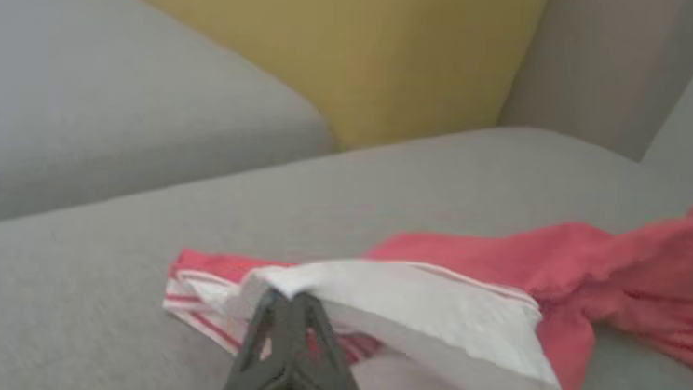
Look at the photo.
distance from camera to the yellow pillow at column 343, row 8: 27 inches.
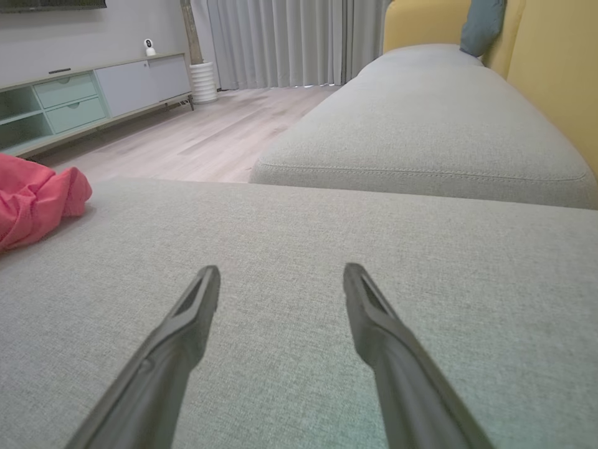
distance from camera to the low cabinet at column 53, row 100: 71 inches.
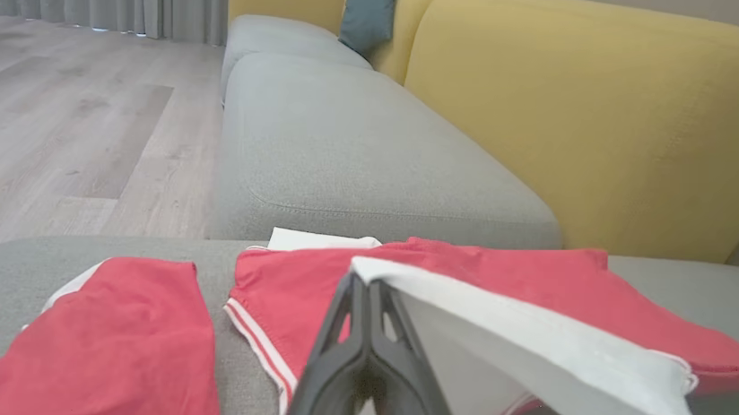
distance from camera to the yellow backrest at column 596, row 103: 31 inches.
